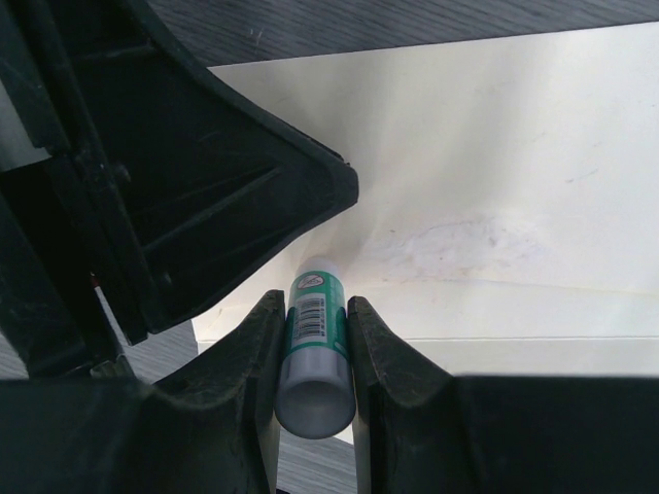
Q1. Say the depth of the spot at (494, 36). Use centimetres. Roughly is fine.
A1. 14

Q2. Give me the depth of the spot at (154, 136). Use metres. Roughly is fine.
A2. 0.10

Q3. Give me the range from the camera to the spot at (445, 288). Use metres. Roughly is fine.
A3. 0.17

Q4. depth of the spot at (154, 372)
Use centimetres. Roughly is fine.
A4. 20

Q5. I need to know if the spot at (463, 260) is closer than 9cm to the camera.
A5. No

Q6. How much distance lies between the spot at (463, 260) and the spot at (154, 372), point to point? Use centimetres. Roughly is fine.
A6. 15

